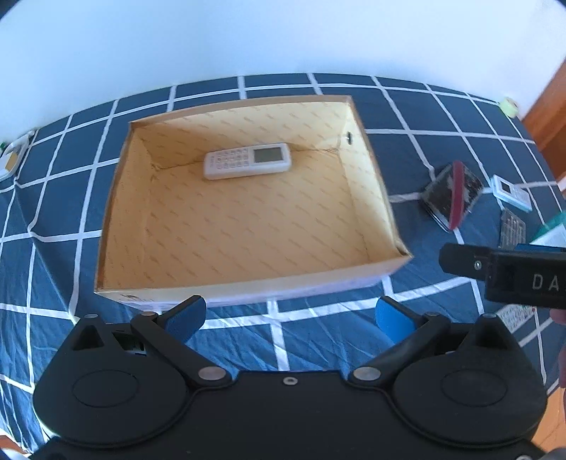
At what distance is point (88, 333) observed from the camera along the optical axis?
0.239 feet

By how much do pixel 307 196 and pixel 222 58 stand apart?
373 mm

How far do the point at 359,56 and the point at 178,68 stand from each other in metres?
0.41

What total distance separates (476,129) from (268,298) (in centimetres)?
61.3

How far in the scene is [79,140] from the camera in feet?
1.40

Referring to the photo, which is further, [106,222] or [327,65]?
[327,65]

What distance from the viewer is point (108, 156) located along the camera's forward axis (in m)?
0.41

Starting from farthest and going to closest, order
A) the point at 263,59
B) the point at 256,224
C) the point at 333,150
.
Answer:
the point at 263,59 → the point at 333,150 → the point at 256,224

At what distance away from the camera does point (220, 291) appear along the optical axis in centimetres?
22.2

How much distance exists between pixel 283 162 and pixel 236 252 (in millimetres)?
147

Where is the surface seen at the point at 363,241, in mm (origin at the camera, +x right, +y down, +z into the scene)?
(103, 10, 354)

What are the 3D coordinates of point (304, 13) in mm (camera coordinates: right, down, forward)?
(31, -436, 385)

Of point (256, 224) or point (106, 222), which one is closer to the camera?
point (106, 222)

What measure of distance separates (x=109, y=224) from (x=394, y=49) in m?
0.64

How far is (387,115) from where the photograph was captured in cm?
47.1

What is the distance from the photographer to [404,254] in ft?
0.77

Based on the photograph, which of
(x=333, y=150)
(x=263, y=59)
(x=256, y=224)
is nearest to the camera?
(x=256, y=224)

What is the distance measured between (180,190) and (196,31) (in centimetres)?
34.1

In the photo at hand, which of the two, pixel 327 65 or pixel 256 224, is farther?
pixel 327 65

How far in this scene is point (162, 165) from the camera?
15.25 inches

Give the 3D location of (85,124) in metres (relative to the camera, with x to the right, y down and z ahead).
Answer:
(-0.487, -0.262, 0.449)

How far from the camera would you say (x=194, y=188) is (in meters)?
0.38

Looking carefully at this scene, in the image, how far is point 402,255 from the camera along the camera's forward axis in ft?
0.79
